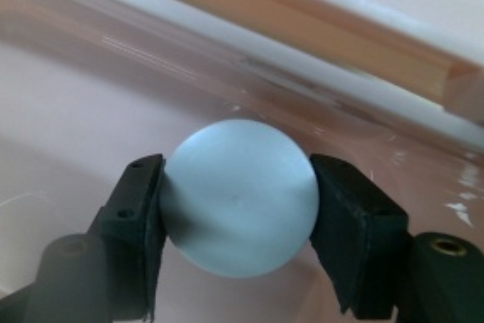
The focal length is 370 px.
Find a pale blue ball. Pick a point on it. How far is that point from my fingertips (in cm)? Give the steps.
Where the fingertips would meet: at (232, 183), depth ≈ 11.2 cm
Pale blue ball: at (238, 197), depth ≈ 8.5 cm
Ahead = object depth - fingertip depth = 8.5 - 11.2 = -2.7 cm
Right of the fingertips ≈ -0.1 cm
Down from the fingertips ≈ 0.2 cm
Straight-line distance = sqrt(ahead^2 + right^2 + down^2) = sqrt((-2.7)^2 + (-0.1)^2 + 0.2^2) = 2.7 cm
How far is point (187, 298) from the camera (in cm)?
19.6
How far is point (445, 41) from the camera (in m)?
0.055
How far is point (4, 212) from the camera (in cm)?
19.7
